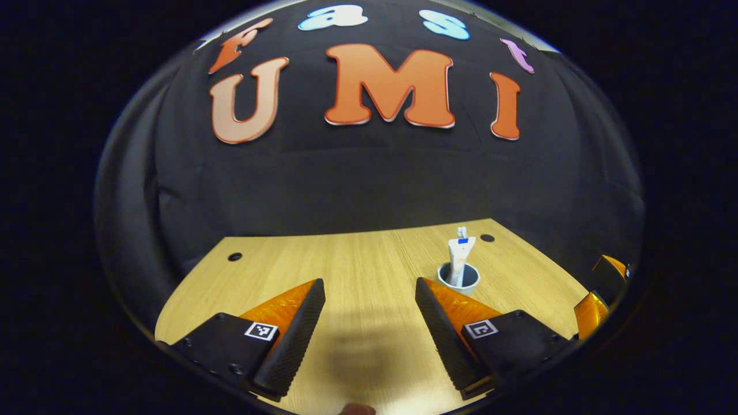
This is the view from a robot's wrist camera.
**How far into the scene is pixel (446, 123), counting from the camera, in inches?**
about 16.3 inches

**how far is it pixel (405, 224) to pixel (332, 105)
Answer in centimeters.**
about 43.6 centimeters

